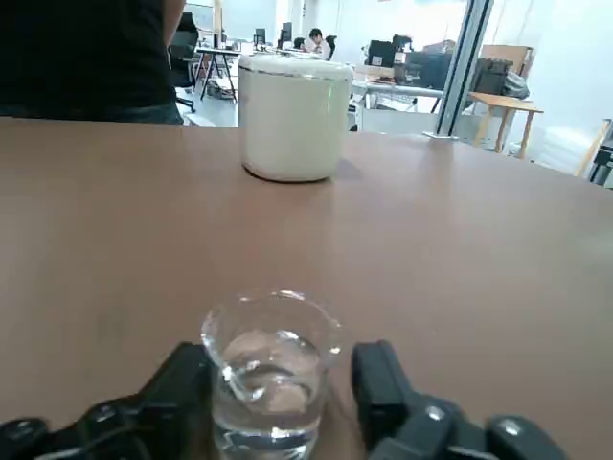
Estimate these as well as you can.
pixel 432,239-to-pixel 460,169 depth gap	25.4 cm
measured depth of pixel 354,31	543.0 cm
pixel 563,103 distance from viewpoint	313.6 cm
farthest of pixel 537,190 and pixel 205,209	Pixel 537,190
